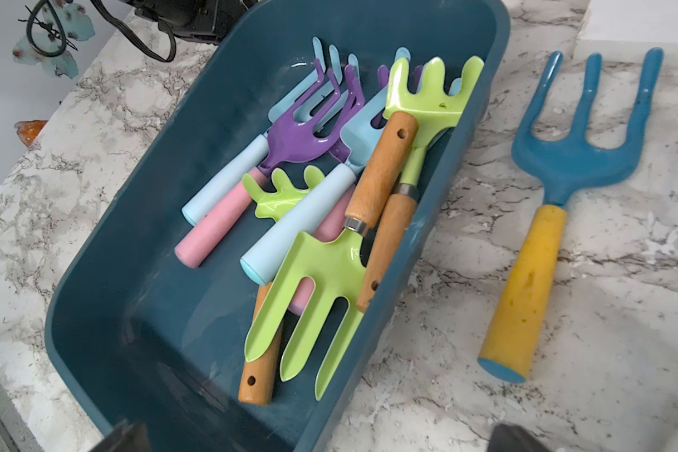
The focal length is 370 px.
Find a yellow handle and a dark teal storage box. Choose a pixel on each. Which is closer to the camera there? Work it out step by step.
Yellow handle: pixel (510, 344), depth ≈ 20.1 cm
Dark teal storage box: pixel (150, 323), depth ≈ 33.5 cm
Compare the depths: 20.1 < 33.5
Closer to the camera: yellow handle
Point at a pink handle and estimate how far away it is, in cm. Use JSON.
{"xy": [205, 235], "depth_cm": 31.4}
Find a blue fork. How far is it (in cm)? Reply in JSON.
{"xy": [573, 165], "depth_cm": 23.8}
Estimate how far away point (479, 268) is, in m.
0.247
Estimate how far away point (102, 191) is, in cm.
45.6
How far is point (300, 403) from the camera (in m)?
0.253
